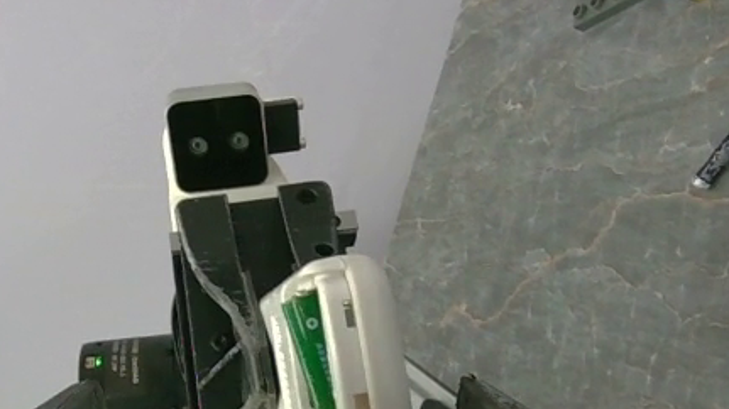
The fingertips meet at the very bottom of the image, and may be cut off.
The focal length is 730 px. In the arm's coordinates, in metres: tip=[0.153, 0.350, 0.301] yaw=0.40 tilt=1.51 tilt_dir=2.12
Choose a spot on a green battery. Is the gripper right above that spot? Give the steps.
Green battery: at (310, 374)
Where the gripper would land: (298, 400)
Gap right in the picture: about 0.010 m
Gap up in the picture: about 0.001 m
Picture right, in the arm's axes = (cos(yaw), sin(yaw)) = (cos(0.40), sin(0.40)) = (0.921, 0.389)
Picture up, in the arm's axes = (-sin(yaw), cos(yaw)) = (-0.389, 0.921)
Move = gap right * picture right + gap up * picture up = 0.010 * (0.921, 0.389) + 0.001 * (-0.389, 0.921) = (0.009, 0.005) m
Target = tip + move = (0.153, 0.350) + (0.009, 0.005) = (0.162, 0.355) m
Distance to move = sqrt(0.009^2 + 0.005^2) = 0.010 m
Lined up (within 0.02 m)? 0.010 < 0.02, so yes
